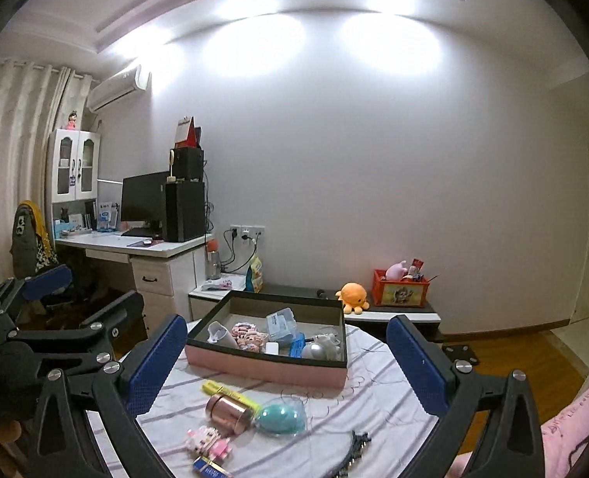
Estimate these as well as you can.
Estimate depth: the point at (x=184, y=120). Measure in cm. It's about 130.0 cm away.
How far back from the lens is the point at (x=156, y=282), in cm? Roughly 115.1 cm from the viewpoint.
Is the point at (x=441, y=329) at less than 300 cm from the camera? Yes
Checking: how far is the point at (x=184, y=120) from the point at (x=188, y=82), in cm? Approximately 54.0 cm.
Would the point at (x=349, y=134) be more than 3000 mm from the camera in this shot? No
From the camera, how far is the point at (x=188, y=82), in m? Looks like 1.482 m.
